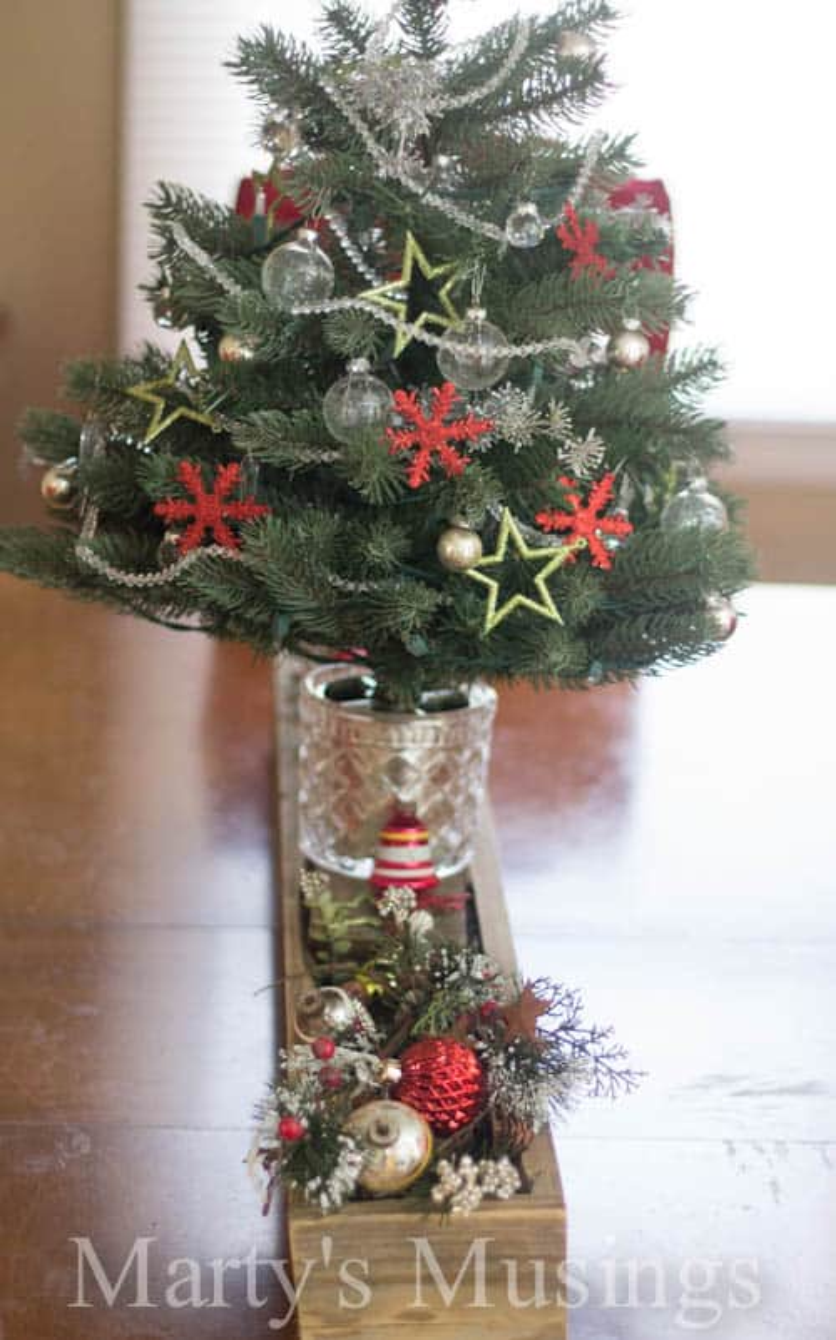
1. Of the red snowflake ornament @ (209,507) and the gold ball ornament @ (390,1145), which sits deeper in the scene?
The red snowflake ornament.
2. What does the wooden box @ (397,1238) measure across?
0.14m.
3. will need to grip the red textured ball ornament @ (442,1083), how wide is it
0.05m.
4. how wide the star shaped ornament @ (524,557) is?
0.06m.
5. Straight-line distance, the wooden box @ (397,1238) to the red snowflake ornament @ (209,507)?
0.56m.
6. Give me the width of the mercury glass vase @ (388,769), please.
0.13m.
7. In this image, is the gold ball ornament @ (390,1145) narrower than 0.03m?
No.
